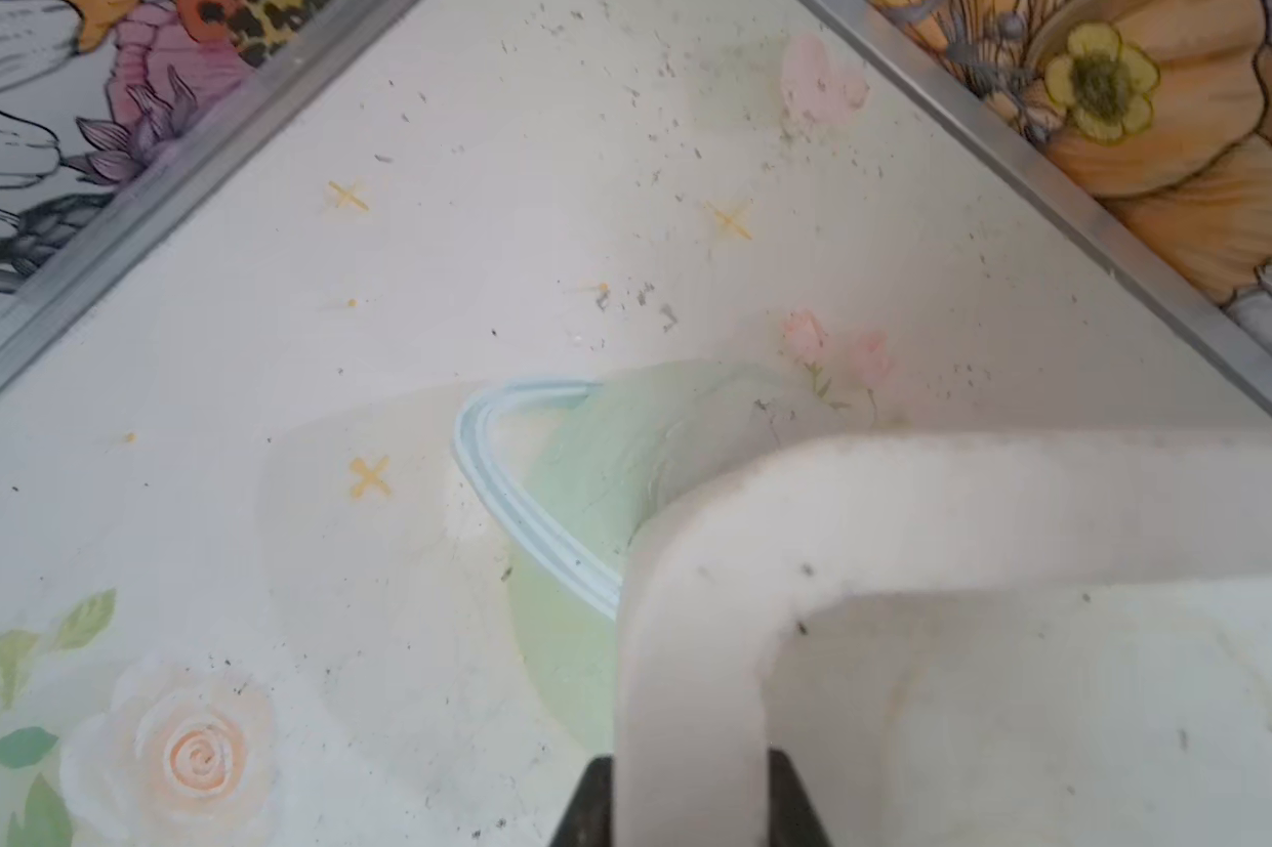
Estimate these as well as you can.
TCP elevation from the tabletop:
241 millimeters
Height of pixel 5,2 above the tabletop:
82 millimeters
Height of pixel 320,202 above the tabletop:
0 millimeters
